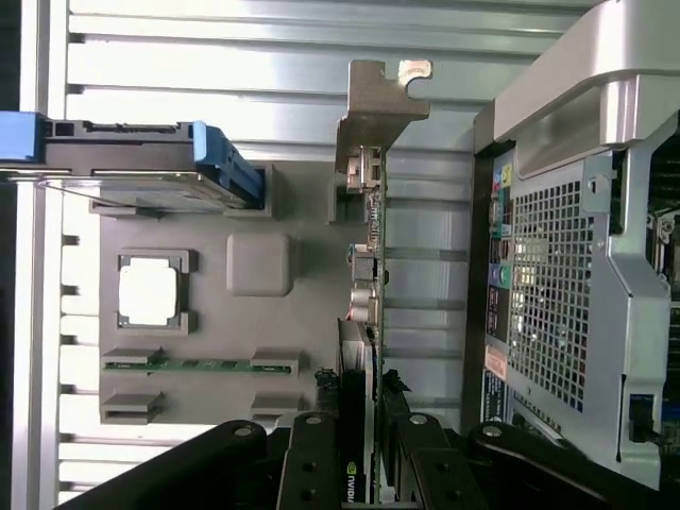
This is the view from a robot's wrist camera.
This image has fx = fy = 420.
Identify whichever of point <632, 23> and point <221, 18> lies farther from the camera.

point <221, 18>

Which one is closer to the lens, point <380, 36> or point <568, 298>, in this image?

point <568, 298>

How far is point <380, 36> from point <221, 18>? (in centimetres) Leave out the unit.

12.7

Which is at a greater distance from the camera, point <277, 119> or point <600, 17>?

point <277, 119>

